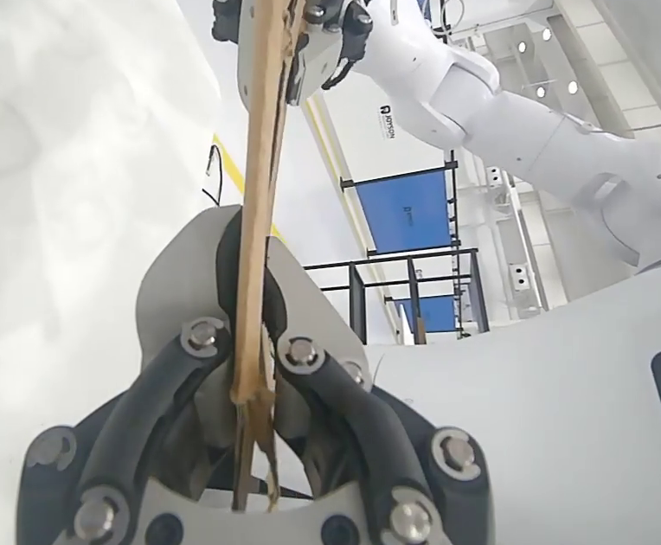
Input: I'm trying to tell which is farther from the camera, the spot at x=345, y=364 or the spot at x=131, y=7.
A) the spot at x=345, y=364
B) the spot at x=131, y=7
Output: B
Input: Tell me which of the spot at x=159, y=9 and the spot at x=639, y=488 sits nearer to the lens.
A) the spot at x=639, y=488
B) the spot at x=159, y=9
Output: A
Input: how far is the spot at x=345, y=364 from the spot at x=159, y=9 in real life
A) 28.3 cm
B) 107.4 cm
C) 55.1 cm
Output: C
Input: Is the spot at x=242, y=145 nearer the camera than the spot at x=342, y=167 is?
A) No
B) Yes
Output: B
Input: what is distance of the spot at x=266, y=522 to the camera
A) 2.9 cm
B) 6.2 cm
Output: B
